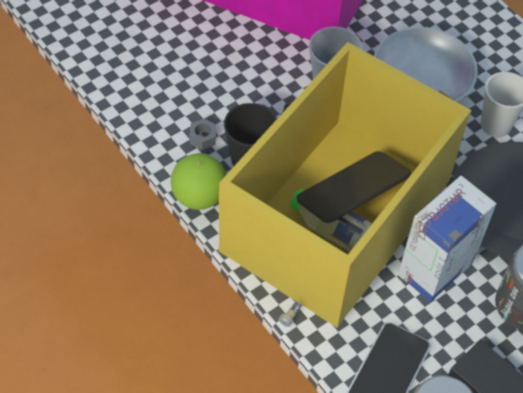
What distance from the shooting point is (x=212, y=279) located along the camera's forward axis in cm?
226.8

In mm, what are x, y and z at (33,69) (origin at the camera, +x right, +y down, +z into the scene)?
(-527, -294, 2558)

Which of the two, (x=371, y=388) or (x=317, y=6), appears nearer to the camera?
(x=371, y=388)

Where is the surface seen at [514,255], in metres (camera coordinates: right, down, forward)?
(0.333, 0.078, 1.453)

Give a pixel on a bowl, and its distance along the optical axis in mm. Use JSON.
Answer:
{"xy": [431, 60], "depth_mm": 1756}

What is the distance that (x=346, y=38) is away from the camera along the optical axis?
66.85 inches

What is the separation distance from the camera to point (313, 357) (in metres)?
1.47

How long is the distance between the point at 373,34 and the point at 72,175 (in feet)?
2.87

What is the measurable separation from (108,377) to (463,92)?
0.91 meters

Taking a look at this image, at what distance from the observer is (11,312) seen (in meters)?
2.21

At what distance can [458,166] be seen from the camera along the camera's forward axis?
5.410ft

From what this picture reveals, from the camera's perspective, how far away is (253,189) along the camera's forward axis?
59.43 inches

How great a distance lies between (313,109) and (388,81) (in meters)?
0.11

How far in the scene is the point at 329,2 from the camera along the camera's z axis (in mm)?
1688

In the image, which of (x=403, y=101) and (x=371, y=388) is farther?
(x=403, y=101)

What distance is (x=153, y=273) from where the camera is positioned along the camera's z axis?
89.37 inches

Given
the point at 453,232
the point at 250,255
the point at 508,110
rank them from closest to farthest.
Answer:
1. the point at 453,232
2. the point at 250,255
3. the point at 508,110

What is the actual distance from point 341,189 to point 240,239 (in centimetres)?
16.6

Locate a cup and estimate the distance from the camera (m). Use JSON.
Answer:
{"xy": [246, 128], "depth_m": 1.628}
